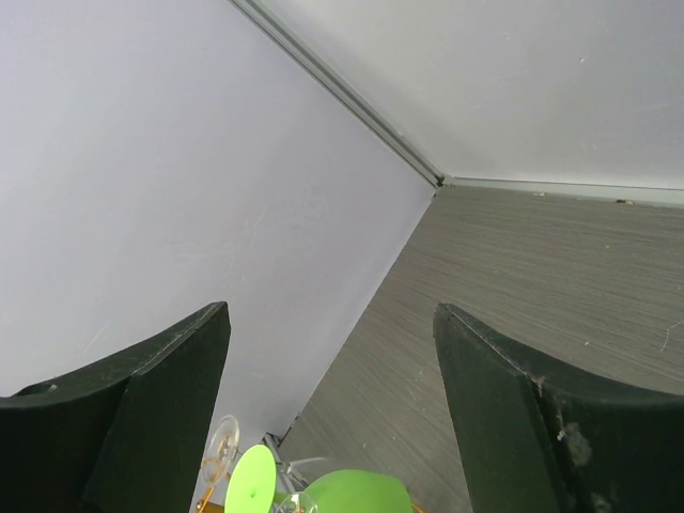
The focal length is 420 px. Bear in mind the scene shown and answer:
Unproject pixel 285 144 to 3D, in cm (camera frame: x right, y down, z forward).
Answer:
(-10.2, -23.7, 85.2)

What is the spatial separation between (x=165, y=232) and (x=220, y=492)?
517 millimetres

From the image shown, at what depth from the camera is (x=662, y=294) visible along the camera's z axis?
503mm

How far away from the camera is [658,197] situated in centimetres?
57.2

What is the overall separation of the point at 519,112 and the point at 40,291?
33.07 inches

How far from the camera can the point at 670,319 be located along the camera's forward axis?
0.483 meters

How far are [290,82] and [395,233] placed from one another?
0.408 metres

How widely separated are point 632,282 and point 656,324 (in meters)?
0.065

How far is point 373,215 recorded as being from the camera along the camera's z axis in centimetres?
97.2

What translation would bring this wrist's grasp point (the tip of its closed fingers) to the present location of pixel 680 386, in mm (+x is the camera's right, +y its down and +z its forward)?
(371, 116, 296)

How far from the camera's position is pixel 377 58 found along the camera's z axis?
70.4cm

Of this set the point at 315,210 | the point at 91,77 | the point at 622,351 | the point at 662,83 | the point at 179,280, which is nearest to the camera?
the point at 662,83

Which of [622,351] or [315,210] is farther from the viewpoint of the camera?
[315,210]

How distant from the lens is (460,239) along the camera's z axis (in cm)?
82.7

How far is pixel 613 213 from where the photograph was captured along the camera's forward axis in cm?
60.4

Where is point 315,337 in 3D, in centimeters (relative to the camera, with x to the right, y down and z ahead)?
(-4.7, 17.5, 97.4)

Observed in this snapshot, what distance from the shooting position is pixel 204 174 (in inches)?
31.50

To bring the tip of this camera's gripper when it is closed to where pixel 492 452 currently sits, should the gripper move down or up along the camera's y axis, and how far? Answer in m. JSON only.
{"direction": "down", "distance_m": 0.026}

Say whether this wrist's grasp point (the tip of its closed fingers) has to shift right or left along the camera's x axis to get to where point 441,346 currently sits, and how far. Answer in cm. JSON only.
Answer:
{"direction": "right", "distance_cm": 3.7}

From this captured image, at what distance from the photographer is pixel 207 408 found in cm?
12.7

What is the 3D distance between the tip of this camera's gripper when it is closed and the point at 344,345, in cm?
80.7

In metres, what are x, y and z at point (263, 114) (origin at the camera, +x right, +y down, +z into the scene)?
(-0.143, -0.287, 0.821)

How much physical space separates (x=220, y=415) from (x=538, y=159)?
810 mm

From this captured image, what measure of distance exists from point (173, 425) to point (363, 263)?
0.894m

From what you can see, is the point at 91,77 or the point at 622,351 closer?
the point at 622,351

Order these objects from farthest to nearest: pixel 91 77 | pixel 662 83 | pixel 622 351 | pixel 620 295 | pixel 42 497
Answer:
pixel 91 77, pixel 620 295, pixel 622 351, pixel 662 83, pixel 42 497

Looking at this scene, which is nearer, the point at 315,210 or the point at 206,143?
the point at 206,143
